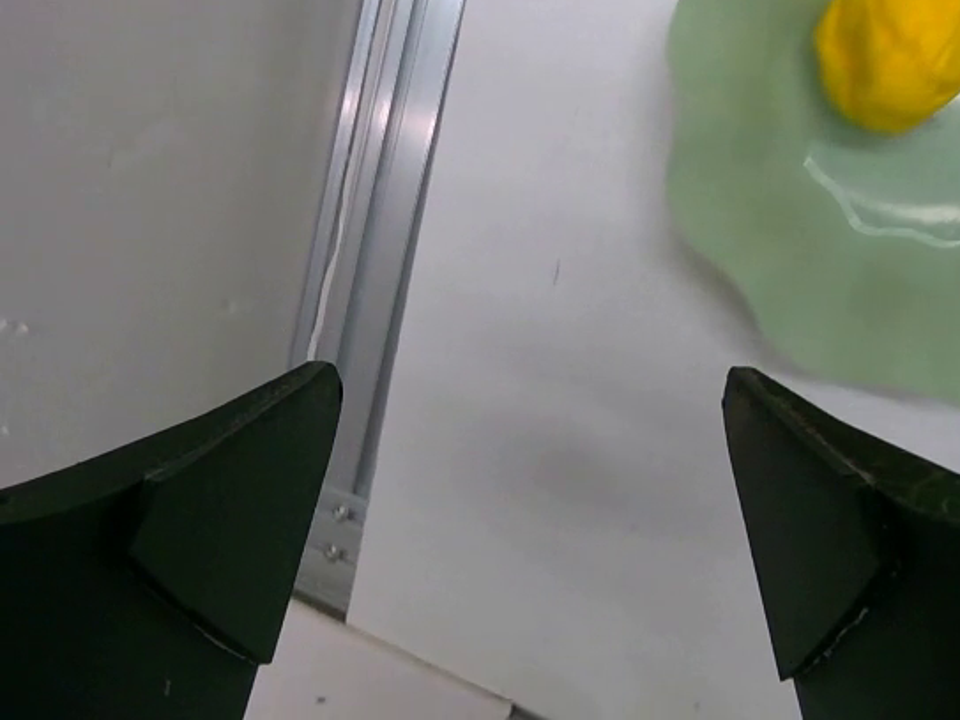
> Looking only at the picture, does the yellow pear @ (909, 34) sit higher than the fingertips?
Yes.
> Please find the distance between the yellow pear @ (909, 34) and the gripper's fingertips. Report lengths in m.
It measures 0.203 m.
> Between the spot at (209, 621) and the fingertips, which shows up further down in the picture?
In the picture, the spot at (209, 621) appears further down.
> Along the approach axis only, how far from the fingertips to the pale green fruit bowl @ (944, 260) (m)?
0.125 m forward.
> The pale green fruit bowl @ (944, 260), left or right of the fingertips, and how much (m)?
0.177 m to the right, roughly.
